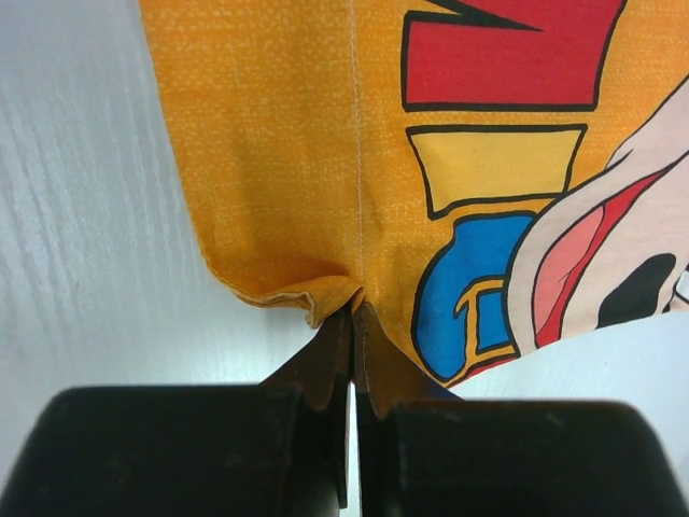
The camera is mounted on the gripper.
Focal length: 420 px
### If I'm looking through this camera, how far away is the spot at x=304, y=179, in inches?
4.7 inches

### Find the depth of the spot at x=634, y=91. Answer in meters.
0.142 meters

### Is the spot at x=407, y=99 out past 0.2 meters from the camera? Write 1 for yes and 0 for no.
0

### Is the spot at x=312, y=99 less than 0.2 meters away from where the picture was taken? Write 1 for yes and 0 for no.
1

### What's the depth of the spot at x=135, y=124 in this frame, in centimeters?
9.8 centimeters

